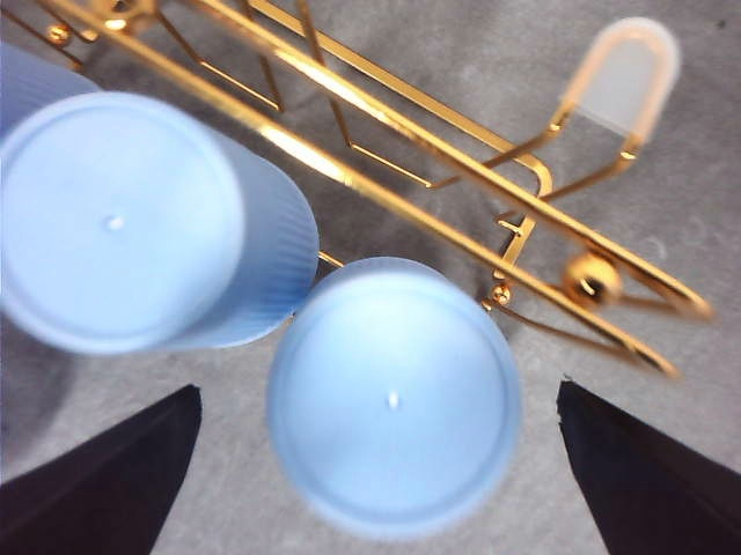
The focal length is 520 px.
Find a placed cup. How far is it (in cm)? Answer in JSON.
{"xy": [395, 386], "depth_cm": 11.3}
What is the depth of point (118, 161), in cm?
11.3
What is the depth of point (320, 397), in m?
0.113
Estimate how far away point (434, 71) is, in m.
0.252
